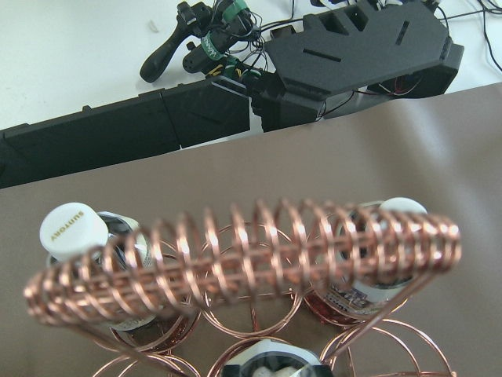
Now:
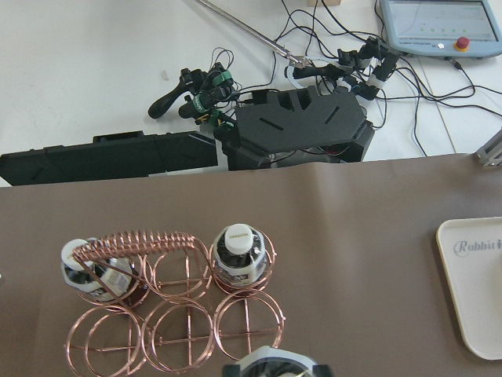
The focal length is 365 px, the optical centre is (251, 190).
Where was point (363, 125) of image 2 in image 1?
[448, 40]
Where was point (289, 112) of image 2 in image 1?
[341, 37]
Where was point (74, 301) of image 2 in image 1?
[81, 357]
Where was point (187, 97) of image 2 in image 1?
[189, 45]
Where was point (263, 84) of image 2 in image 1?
[283, 20]
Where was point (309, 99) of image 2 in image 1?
[364, 17]
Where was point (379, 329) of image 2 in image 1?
out of view
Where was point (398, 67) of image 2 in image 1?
out of view
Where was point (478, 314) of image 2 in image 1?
out of view
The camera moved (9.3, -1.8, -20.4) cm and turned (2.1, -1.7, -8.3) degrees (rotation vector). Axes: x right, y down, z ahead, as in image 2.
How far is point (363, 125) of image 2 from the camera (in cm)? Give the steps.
Same point in image 1: (448, 40)
Lens distortion: small
Without the rotation = (448, 40) rotated by (-2.1, 1.7, 8.3) degrees = (478, 84)
Parallax in x = 478 − 363 = 115 px
Pixels from centre = 478 − 251 = 227 px
Depth = (focal length × move right − pixels from centre × move ahead) ÷ parallax = (365 × 9.3 − 227 × (-20.4)) ÷ 115 = (3394.5 − (-4630.8)) ÷ 115 = 8025.3 ÷ 115 = 69.8 cm
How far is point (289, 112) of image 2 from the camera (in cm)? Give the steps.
Same point in image 1: (341, 37)
Lens distortion: small
Without the rotation = (341, 37) rotated by (-2.1, 1.7, 8.3) degrees = (371, 66)
Parallax in x = 371 − 289 = 82 px
Pixels from centre = 371 − 251 = 120 px
Depth = (focal length × move right − pixels from centre × move ahead) ÷ parallax = (365 × 9.3 − 120 × (-20.4)) ÷ 82 = (3394.5 − (-2448)) ÷ 82 = 5842.5 ÷ 82 = 71.2 cm
